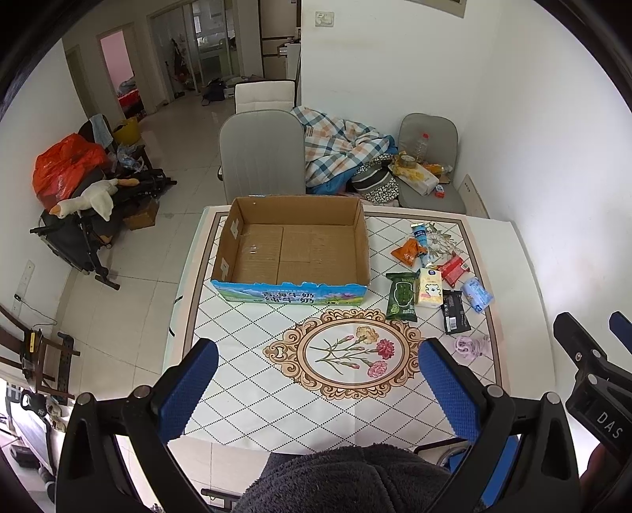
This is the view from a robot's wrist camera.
### Estimate the camera's range to the black pack at pixel (455, 311). Write NOT_FOUND for anything that's not in the picture.
Depth: 0.538 m.

### Point to a green pack, then give the depth in m. Write NOT_FOUND for anything that's not in the picture.
(402, 296), 0.541 m

### Which one's further back, the spot at (190, 192) or the spot at (379, 176)?
The spot at (190, 192) is further.

### Where in the image can you see the table? Write NOT_FOUND for anything that's not in the picture.
(244, 354)

### Point to the empty cardboard box. Write NOT_FOUND for anything that's not in the picture.
(292, 245)

